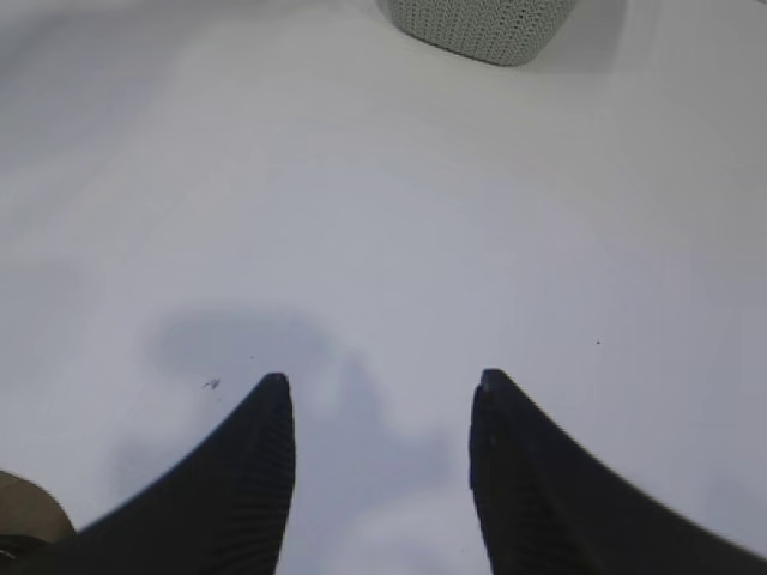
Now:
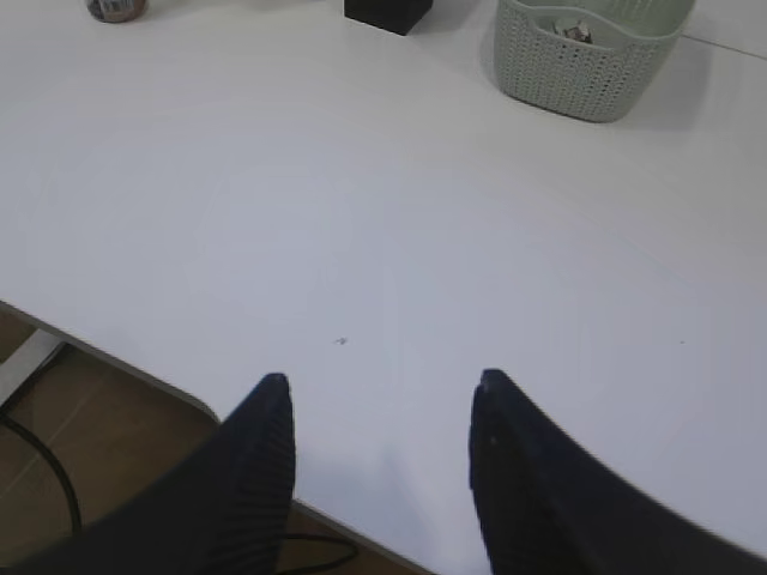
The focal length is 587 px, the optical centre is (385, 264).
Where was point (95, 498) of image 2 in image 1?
out of view
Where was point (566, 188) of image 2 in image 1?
[474, 154]
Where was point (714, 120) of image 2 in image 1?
[635, 55]
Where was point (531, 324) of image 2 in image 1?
[438, 335]
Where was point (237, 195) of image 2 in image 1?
[67, 190]
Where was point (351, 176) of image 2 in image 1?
[217, 153]
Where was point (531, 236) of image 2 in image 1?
[436, 220]
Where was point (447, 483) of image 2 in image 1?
[347, 551]
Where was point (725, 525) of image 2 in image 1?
hidden
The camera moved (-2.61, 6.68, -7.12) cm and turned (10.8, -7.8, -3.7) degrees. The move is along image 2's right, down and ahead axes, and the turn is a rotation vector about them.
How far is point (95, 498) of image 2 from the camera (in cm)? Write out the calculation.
In image 1: out of view, so can't triangulate
Depth ≈ 100.9 cm
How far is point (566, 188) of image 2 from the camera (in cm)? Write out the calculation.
In image 1: (474, 154)
Lens distortion: small
Corrected for the turn = (474, 154) rotated by (-10.8, 7.8, 3.7) degrees = (559, 273)
Parallax in y = 273 - 188 = 85 px
Pixels from centre = 273 - 264 = 9 px
Depth = (focal length × move down - pixels from centre × move ahead) / parallax = (587 × 6.68 - 9 × (-7.12)) / 85 = (3921.16 - (-64.08)) / 85 = 3985.24 / 85 = 46.9 cm
